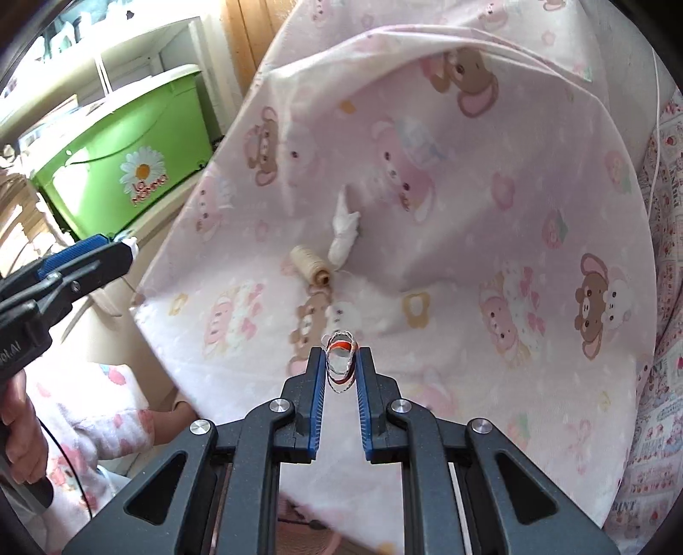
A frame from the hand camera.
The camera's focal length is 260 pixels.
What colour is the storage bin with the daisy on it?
Bright green
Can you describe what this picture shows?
A gripper with blue-lined jaws holds a small shiny, wiry object with some orange-red on it above a pale pink cloth printed with cartoon animals, where a spool and a crumpled white tissue lie, while a person's hand and another gripper are at the left near a green bin.
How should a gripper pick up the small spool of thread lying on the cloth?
Grip it gently around its sides and lift it straight up, so the thread doesn't unwind or the cloth get pinched.
Which is farther away in this picture, the point at <422, 143> or the tissue at <343, 232>?
the tissue at <343, 232>
